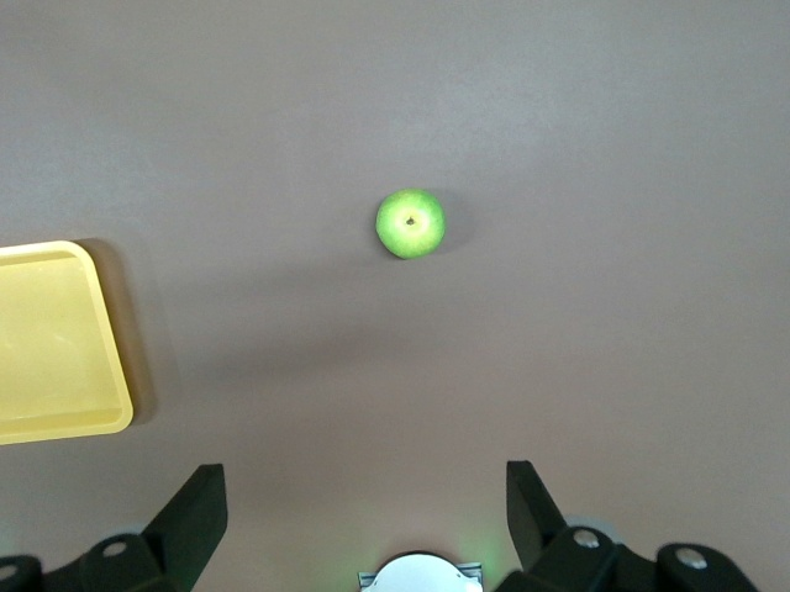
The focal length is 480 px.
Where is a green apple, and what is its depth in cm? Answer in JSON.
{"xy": [410, 221], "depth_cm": 52.7}
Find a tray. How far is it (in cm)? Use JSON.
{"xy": [64, 389], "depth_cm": 65.8}
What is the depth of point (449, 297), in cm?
61.5
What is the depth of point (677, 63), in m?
0.540
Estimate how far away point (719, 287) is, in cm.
60.1
